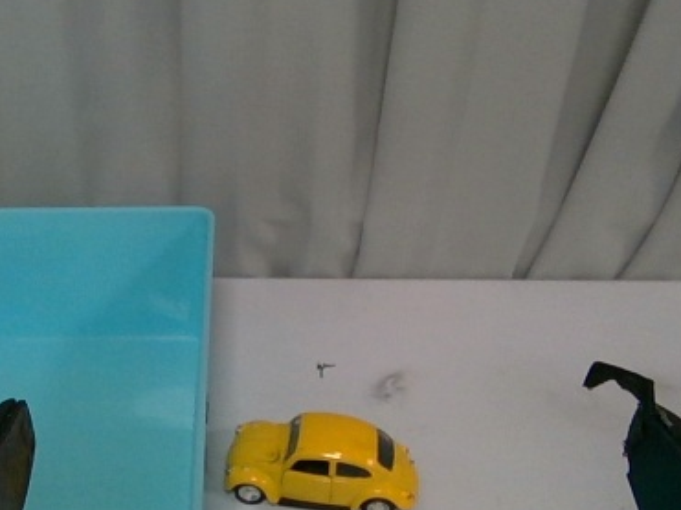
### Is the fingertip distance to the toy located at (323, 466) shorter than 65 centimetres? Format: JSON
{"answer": true}

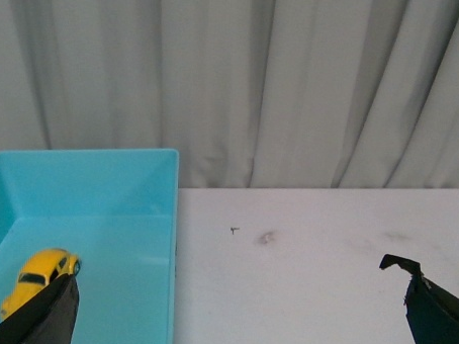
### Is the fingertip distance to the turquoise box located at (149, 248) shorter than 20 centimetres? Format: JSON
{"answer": false}

